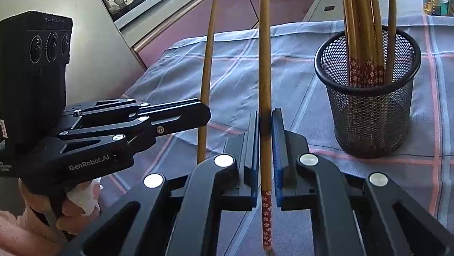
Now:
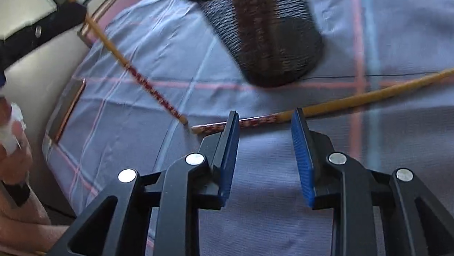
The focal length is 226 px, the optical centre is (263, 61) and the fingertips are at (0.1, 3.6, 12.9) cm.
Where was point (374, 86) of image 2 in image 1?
[446, 164]
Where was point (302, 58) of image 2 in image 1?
[396, 138]
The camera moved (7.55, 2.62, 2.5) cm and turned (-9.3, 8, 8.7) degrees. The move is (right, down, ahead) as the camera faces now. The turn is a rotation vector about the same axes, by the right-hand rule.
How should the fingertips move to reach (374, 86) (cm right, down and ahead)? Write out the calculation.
Same point in image 1: (446, 164)
Lens distortion: too large to triangulate
Depth ≈ 14.5 cm
Right of the camera ≈ 7.8 cm
Down from the camera ≈ 1.7 cm
From the fingertips = (right, down, depth) - fingertips = (7.8, 1.7, 14.5) - (0.1, 3.6, 12.9) = (7.7, -1.9, 1.6) cm
Would the fingertips close on that exact spot? no
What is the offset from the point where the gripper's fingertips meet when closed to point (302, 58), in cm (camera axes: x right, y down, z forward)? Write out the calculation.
Same point in image 1: (396, 138)
Lens distortion: too large to triangulate
Depth ≈ 17.3 cm
Right of the camera = (x - centre x) * depth / focal length = (302 - 263) * 17.3 / 226 = 3.0 cm
Down from the camera = (y - centre y) * depth / focal length = (58 - 61) * 17.3 / 226 = -0.2 cm
From the fingertips = (right, down, depth) - fingertips = (3.0, -0.2, 17.3) - (0.1, 3.6, 12.9) = (2.9, -3.8, 4.4) cm
Would the fingertips close on that exact spot? no
